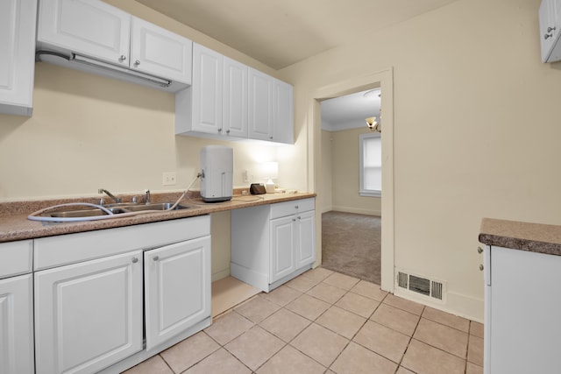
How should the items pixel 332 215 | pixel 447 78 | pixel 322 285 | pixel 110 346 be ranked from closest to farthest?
pixel 110 346, pixel 447 78, pixel 322 285, pixel 332 215

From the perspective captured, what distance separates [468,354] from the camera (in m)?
1.46

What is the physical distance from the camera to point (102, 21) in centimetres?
146

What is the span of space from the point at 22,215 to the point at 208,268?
111cm

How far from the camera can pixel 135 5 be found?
1.84 metres

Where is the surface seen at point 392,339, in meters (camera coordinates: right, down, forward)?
(0.76, 1.04, 1.59)

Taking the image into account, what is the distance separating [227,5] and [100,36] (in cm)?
100

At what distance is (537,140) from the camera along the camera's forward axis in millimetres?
1589

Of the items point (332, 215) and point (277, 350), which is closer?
point (277, 350)

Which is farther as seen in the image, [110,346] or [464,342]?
[464,342]

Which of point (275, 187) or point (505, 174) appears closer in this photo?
point (505, 174)

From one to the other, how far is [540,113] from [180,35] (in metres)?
2.72

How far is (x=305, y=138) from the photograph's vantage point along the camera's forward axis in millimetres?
2820

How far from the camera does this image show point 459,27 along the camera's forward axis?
1850mm

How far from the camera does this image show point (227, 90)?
2129 millimetres

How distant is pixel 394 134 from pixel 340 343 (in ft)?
5.84

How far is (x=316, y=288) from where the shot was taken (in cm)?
230

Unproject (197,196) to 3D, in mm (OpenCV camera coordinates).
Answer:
(-799, 93, 2256)

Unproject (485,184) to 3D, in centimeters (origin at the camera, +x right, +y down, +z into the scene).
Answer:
(156, -2, 178)

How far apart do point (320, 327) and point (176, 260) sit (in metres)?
1.13

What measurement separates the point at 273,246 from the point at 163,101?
1624mm

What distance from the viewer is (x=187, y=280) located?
5.07 feet

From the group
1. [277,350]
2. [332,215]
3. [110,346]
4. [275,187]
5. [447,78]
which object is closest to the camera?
[110,346]
